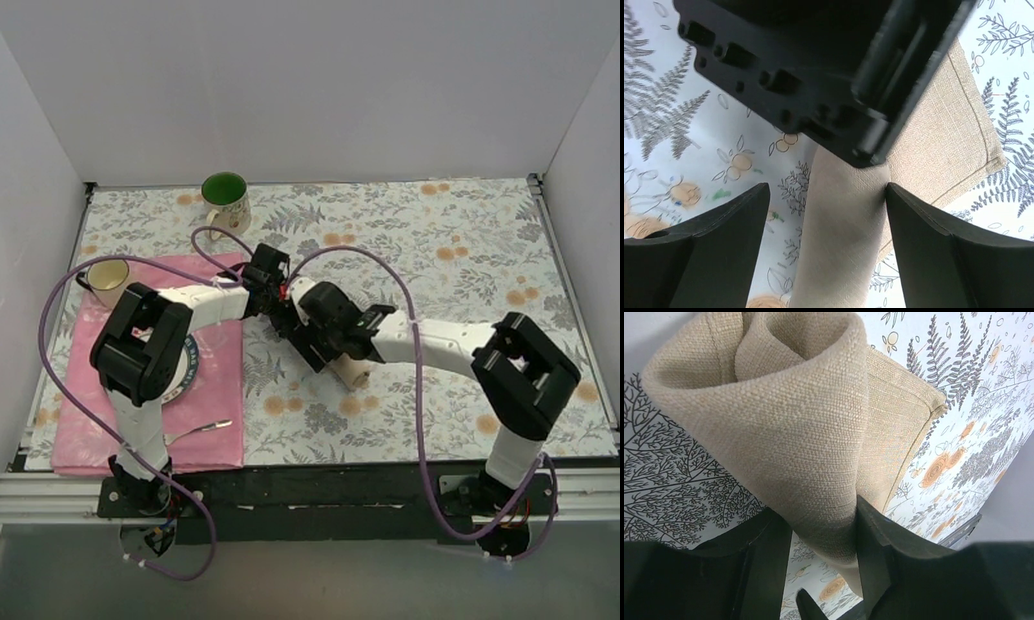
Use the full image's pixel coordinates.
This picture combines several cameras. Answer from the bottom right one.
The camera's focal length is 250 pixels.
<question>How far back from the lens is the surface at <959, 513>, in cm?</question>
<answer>48.7 cm.</answer>
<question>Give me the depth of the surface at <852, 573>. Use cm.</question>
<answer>16.0 cm.</answer>
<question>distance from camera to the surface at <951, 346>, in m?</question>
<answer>0.170 m.</answer>
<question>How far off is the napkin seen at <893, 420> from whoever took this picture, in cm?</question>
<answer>17.4 cm.</answer>
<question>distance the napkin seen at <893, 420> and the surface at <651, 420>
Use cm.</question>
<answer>14.0 cm.</answer>
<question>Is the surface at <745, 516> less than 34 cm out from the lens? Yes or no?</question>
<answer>Yes.</answer>
